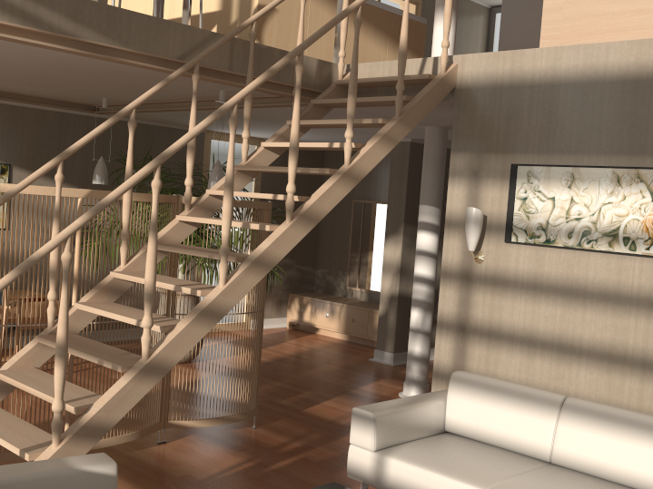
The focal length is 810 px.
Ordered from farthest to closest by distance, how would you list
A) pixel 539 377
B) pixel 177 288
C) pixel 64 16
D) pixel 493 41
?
pixel 493 41 > pixel 539 377 > pixel 64 16 > pixel 177 288

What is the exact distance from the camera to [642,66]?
4.38 meters

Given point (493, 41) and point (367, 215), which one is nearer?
point (367, 215)

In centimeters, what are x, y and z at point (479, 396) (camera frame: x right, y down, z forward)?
(87, 87, 454)

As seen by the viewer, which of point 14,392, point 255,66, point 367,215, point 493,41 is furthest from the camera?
point 493,41

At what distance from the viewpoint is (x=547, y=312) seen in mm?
4765

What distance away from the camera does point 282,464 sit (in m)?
5.11

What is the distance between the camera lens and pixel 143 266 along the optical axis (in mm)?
4793

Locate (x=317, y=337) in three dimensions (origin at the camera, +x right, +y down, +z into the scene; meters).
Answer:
(-0.11, 1.15, 9.90)

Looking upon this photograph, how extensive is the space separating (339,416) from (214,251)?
240 centimetres

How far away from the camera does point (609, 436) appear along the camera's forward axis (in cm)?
398

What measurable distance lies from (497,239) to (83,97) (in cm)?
447

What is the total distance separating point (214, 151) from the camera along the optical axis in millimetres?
9567

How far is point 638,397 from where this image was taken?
4.37m

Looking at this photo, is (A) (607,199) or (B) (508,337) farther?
(B) (508,337)

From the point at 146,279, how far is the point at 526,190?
238 cm

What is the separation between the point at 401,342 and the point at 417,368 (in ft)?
5.08

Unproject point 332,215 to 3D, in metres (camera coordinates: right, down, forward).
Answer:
(0.09, -0.39, 10.70)

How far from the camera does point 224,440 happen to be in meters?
5.52

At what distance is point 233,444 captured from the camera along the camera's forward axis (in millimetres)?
5450

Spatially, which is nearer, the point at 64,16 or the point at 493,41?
the point at 64,16

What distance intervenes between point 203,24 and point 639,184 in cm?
431

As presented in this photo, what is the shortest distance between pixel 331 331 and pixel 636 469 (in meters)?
6.33
